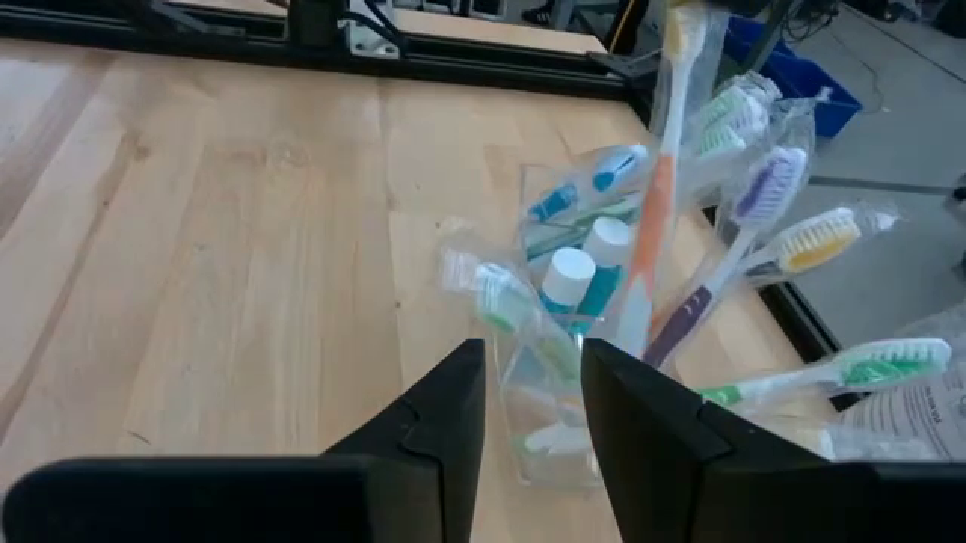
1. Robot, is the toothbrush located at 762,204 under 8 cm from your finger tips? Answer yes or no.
no
